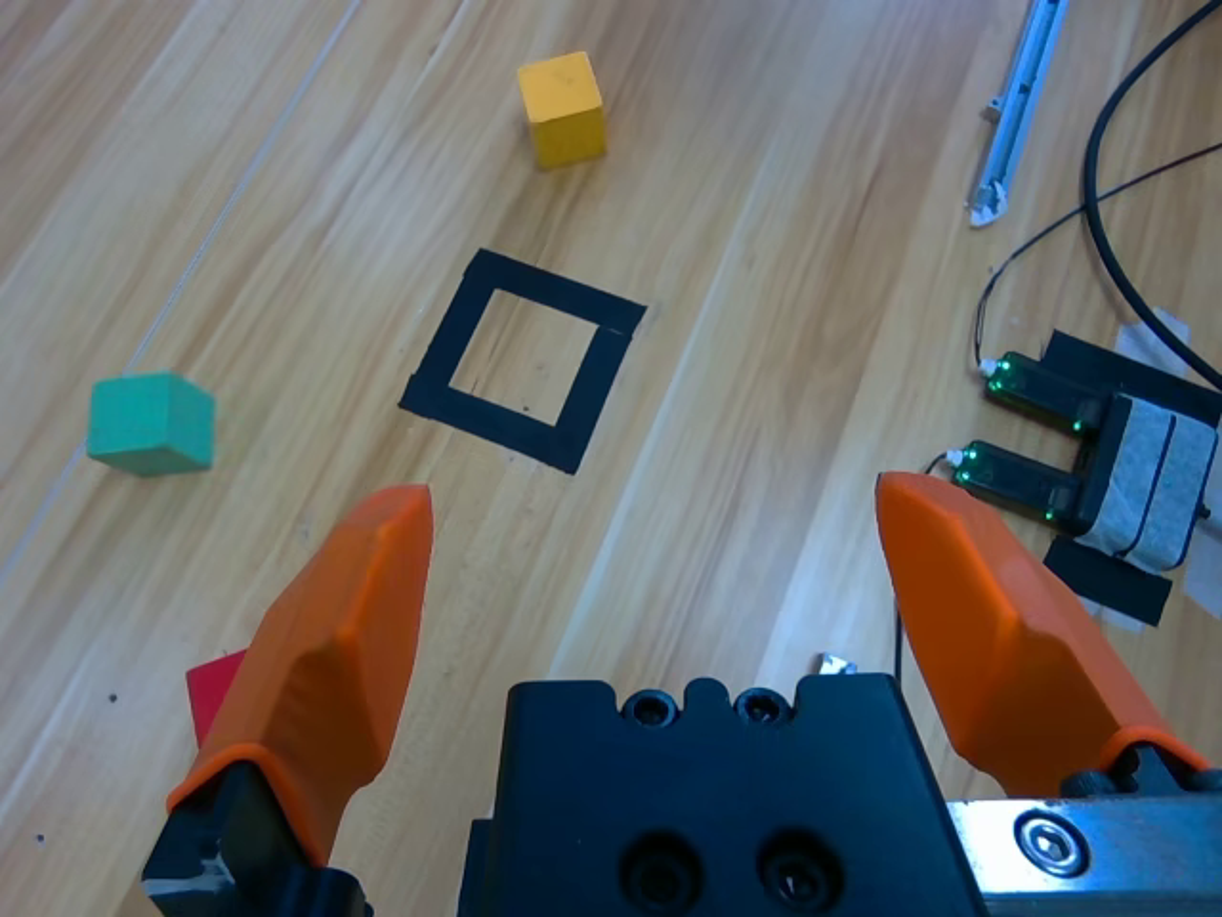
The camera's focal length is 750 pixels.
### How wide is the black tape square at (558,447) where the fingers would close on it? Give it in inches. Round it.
Approx. 4 inches.

